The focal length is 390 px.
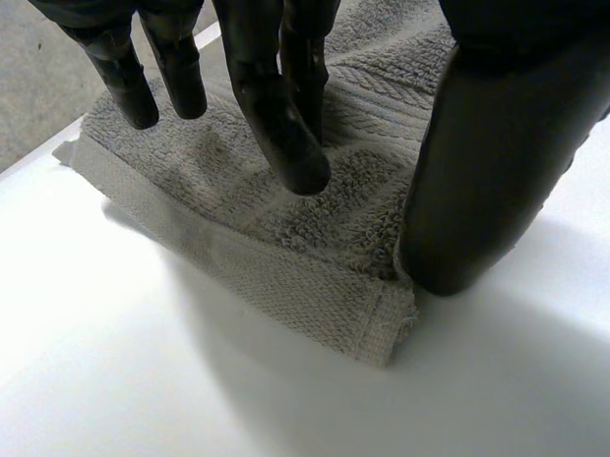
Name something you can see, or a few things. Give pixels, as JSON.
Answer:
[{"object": "towel", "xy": [286, 207]}]

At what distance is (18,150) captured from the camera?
562mm

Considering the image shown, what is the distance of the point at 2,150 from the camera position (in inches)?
21.76

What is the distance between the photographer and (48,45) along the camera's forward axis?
21.38 inches

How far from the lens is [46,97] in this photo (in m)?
0.561

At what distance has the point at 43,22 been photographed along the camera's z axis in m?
0.533
